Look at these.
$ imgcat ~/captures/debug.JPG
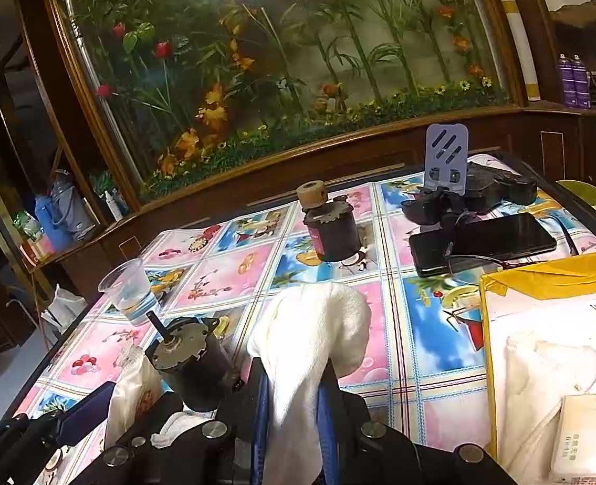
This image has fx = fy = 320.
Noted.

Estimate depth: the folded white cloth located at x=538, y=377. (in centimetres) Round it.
The camera is 14 centimetres from the folded white cloth located at x=538, y=377.

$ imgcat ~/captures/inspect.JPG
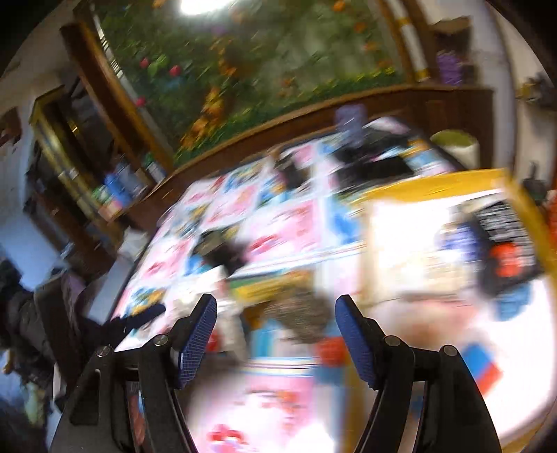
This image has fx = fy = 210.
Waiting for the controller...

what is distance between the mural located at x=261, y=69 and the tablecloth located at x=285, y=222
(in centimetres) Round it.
Somewhere around 119 centimetres.

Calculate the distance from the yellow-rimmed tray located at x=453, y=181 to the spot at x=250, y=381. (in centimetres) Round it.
Around 37 centimetres.

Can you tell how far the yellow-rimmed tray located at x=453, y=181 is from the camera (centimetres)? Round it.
It's 21 centimetres away.

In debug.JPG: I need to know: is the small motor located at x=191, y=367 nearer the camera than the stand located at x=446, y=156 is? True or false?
true

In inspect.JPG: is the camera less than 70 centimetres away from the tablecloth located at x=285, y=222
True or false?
true

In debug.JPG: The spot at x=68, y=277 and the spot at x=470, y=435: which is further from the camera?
The spot at x=68, y=277 is farther.

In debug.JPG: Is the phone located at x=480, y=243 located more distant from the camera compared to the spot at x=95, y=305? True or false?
false

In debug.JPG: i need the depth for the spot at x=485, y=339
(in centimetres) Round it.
I'd estimate 17 centimetres.

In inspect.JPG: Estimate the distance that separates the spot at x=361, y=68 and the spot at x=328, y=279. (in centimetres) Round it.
That's roughly 137 centimetres.

